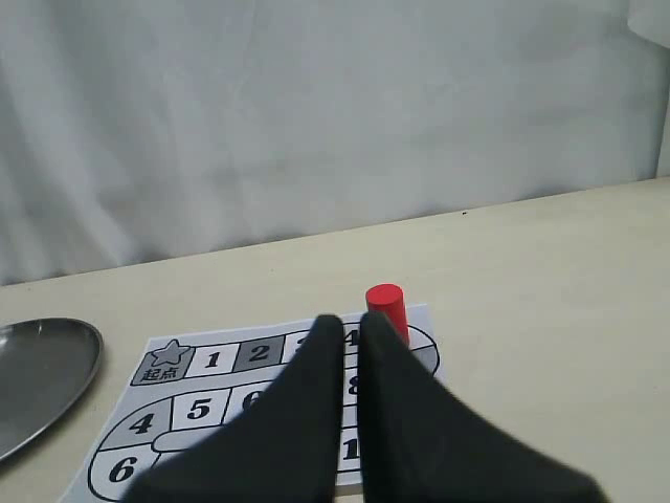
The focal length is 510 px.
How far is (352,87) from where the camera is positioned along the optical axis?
2.207ft

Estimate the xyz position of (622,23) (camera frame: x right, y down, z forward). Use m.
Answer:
(0.357, -0.256, 0.644)

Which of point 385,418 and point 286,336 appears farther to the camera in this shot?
point 286,336

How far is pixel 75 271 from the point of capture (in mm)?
784

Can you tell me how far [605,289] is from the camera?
0.503 m

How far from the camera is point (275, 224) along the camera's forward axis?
753 mm

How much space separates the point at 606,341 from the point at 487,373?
0.107 m

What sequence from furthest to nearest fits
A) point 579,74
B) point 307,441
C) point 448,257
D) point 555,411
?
1. point 579,74
2. point 448,257
3. point 555,411
4. point 307,441

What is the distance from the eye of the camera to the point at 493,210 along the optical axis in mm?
718

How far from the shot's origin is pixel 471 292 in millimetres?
536

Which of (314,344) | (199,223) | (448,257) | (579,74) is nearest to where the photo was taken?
(314,344)

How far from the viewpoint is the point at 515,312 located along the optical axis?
493mm

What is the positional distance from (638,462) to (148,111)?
2.100 ft

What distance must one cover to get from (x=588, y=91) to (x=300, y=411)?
2.366ft

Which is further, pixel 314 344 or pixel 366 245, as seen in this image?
pixel 366 245

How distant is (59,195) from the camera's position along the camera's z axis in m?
0.733

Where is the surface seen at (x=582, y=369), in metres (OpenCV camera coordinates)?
(0.196, 0.109, 0.411)

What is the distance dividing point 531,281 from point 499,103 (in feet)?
0.869

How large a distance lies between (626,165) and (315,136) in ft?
1.417

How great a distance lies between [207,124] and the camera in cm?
69.2

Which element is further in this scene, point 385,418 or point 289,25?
point 289,25

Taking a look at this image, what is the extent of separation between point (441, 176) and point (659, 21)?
0.314m

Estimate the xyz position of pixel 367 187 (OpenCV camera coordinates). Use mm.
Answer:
(48, -62, 730)
